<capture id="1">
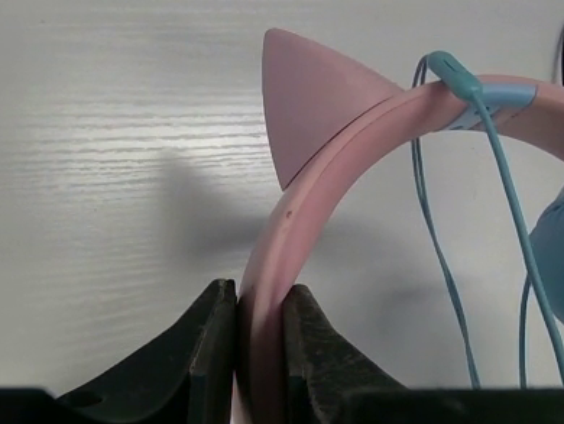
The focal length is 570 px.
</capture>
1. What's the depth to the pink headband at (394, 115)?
150 mm.
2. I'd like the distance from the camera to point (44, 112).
221 mm.
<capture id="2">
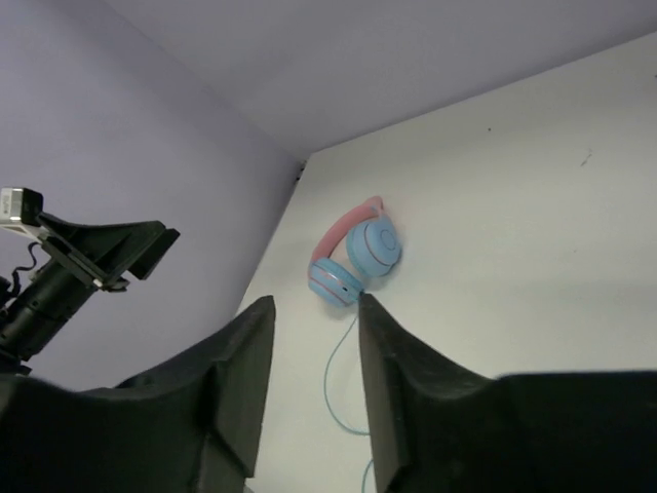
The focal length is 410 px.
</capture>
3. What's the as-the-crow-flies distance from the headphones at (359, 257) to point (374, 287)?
62 mm.
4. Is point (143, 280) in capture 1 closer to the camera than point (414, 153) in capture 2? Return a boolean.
True
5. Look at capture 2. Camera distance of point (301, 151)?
1061 mm.
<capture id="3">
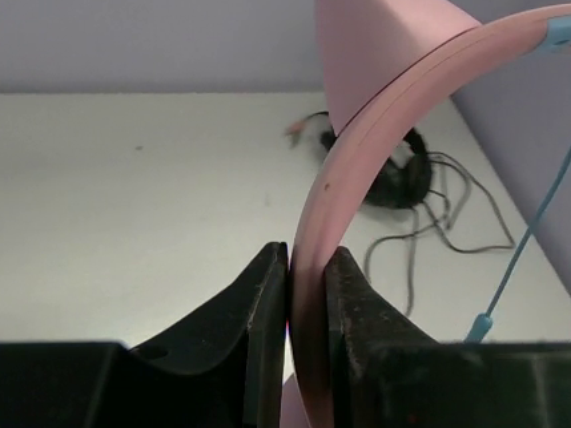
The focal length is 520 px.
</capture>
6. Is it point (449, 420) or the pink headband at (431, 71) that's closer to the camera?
Point (449, 420).
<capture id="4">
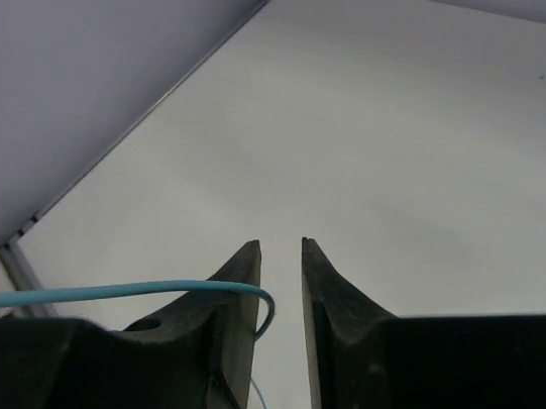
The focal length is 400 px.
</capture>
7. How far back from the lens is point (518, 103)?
454 mm.
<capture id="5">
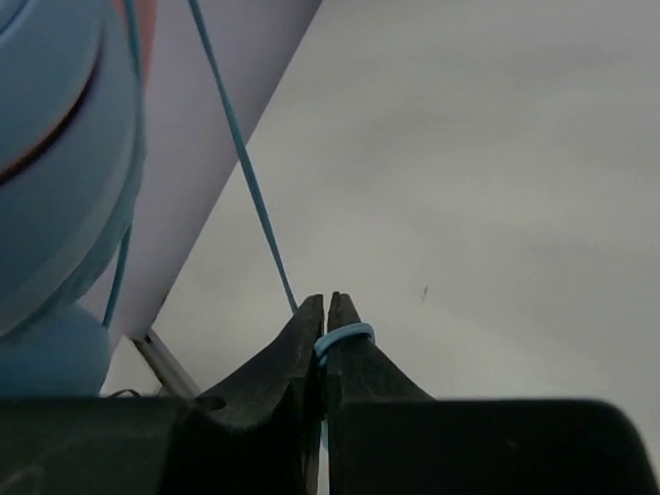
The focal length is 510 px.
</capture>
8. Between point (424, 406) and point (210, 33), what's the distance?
796 mm.
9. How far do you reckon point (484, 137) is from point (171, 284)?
547 mm.
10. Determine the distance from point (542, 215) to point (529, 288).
50 mm.
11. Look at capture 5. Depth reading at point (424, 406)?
33 mm.
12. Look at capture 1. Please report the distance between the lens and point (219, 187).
246 mm.
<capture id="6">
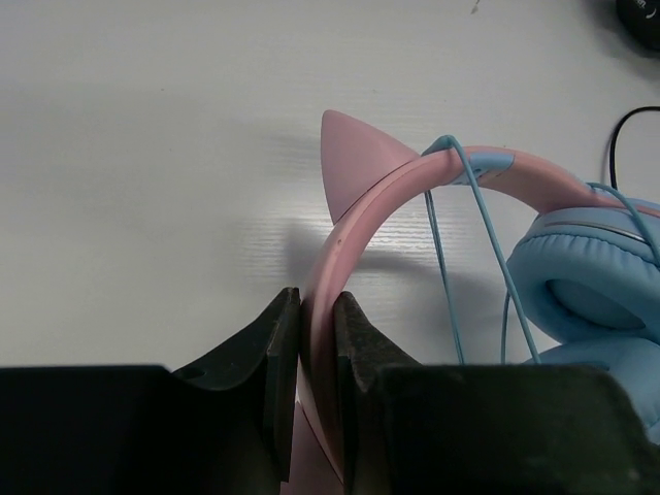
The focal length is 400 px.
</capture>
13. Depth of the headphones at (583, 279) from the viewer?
164 mm.
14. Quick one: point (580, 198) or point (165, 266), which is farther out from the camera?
Point (165, 266).
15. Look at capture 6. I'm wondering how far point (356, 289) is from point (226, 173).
109 mm.
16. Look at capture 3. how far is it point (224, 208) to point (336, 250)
534 mm.
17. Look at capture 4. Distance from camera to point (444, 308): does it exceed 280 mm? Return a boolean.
True
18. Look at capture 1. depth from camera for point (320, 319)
114 mm.
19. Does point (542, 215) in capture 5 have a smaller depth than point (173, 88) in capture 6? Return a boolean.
False
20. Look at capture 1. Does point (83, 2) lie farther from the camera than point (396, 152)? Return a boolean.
False
